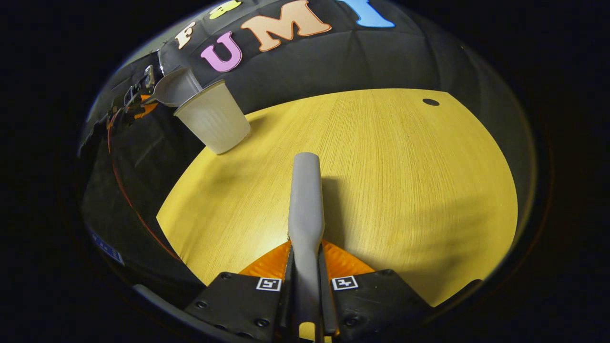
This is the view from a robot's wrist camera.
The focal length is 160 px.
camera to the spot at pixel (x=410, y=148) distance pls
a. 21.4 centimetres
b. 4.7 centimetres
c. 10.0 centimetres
a

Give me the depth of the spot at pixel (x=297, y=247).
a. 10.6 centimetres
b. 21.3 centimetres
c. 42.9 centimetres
a

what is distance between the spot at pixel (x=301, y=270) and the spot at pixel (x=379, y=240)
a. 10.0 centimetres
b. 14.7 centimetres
a

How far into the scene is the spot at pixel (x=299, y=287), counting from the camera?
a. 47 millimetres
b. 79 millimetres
b

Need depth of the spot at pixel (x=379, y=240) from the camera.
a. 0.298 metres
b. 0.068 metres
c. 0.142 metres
c

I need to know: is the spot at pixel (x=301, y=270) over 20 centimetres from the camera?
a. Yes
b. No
b

